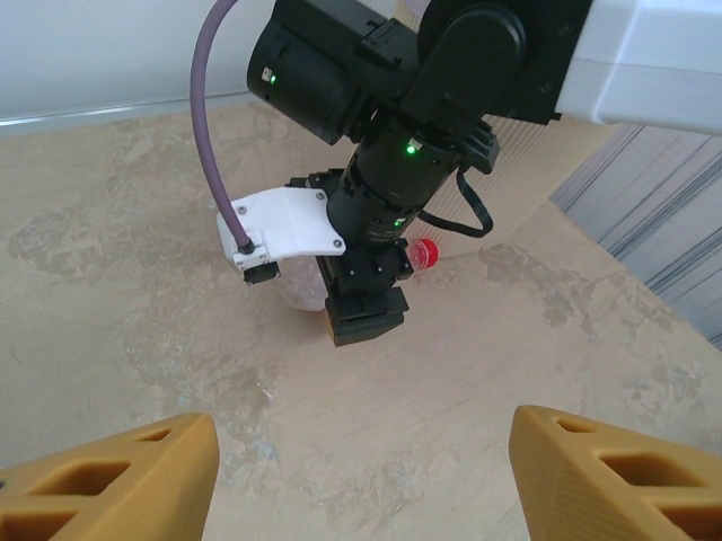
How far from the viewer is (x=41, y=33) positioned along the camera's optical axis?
1.570ft

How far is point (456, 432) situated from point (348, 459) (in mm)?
104

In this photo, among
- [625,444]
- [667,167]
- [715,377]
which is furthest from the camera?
[667,167]

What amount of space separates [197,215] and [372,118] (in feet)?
0.87

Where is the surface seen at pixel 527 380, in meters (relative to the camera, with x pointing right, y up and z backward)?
(0.175, -0.116, -0.449)

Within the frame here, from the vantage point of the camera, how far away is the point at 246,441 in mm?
328

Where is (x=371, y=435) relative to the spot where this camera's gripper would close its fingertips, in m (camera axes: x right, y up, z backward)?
(0.012, -0.104, -0.268)

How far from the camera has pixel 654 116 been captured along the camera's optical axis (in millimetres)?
182

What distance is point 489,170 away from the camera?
0.790ft

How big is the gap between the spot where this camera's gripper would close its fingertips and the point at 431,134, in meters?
0.17

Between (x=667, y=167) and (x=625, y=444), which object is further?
(x=667, y=167)

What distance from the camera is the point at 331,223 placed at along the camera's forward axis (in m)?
0.29

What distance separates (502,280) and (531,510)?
472 millimetres

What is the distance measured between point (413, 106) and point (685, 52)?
0.11 metres

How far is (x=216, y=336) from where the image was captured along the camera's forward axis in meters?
0.37

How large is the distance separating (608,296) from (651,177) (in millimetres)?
204

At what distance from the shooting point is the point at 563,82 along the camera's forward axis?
0.19m

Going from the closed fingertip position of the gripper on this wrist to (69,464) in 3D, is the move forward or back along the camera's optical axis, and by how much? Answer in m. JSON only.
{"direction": "back", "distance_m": 0.023}

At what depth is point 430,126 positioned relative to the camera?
22.4 cm

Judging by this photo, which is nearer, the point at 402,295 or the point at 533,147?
the point at 402,295

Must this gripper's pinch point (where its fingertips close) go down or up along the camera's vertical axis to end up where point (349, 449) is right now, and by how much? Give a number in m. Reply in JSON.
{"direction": "down", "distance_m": 0.110}

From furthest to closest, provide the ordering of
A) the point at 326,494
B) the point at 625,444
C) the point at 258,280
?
the point at 326,494 → the point at 258,280 → the point at 625,444

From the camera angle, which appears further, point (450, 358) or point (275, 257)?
point (450, 358)

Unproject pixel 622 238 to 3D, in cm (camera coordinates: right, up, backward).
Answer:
(42.3, 4.7, -69.4)

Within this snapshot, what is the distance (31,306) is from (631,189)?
0.76m

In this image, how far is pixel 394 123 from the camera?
23.1 cm

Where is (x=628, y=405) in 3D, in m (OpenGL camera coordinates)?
(0.295, -0.149, -0.472)
